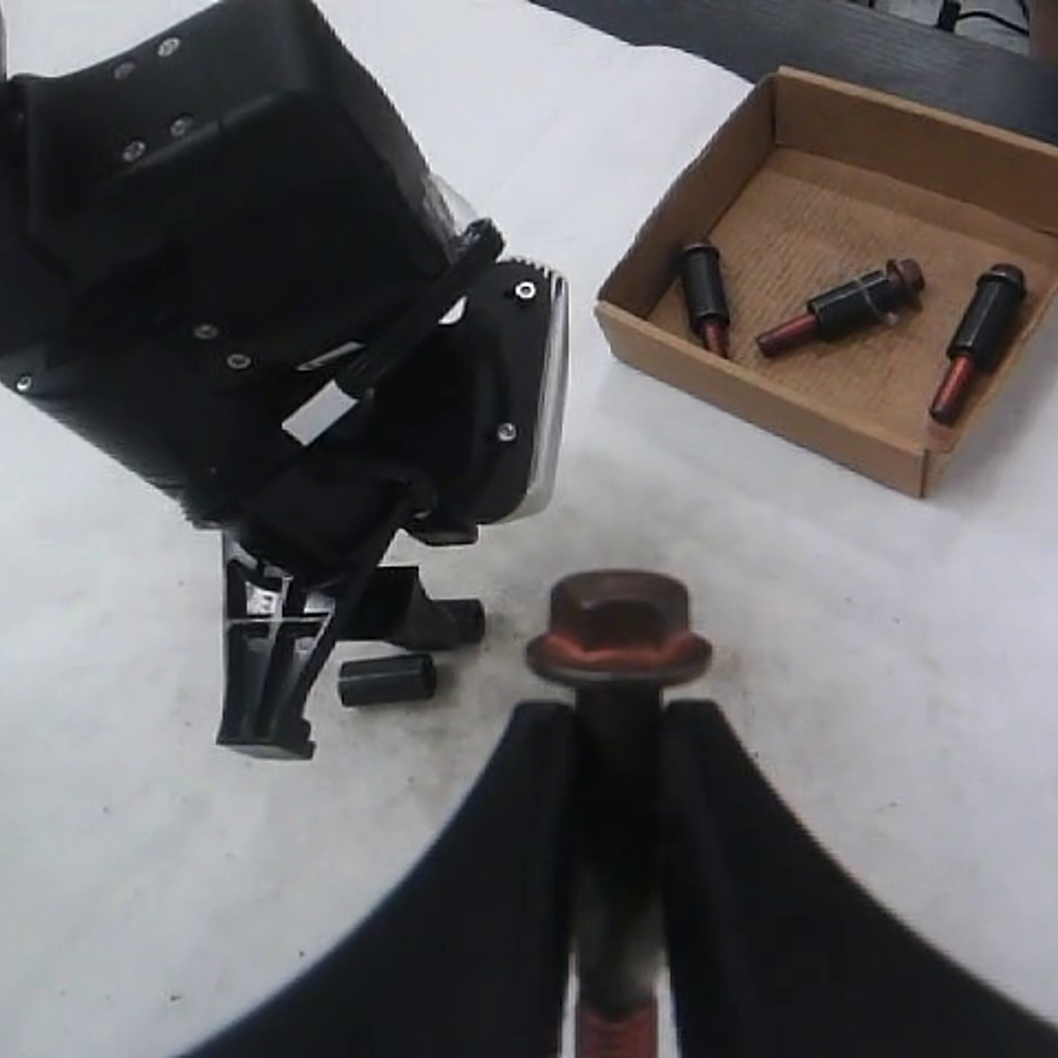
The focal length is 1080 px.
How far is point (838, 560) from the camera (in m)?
0.421
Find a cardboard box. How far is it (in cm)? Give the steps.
Pixel: (1015, 188)
Opposite edges: (768, 430), (921, 107)
Size in the image = √((921 - 768)² + (430 - 107)²) = 357 px
Real size ≈ 15.7 cm
Distance from the camera = focal length · real size / size in the image = 1080 · 15.7 / 357 = 47.5 cm
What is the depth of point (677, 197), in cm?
47.8
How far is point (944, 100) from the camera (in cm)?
52.0
